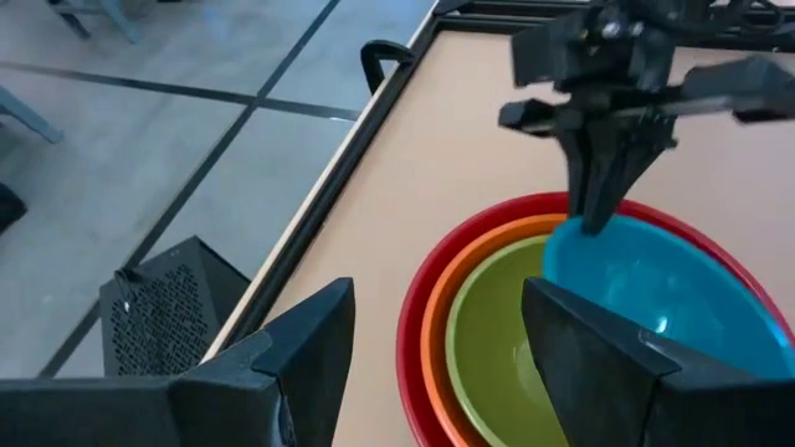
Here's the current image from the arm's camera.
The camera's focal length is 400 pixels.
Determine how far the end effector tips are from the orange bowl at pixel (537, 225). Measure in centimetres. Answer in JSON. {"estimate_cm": 26.4}
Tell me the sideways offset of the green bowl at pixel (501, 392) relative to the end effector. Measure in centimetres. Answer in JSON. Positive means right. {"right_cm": 6.8}
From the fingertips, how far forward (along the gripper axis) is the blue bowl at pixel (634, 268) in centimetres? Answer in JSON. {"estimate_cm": 18.2}
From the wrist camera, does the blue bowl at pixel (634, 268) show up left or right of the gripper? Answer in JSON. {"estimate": "right"}
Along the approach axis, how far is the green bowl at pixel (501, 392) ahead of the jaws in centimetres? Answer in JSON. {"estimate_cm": 15.5}
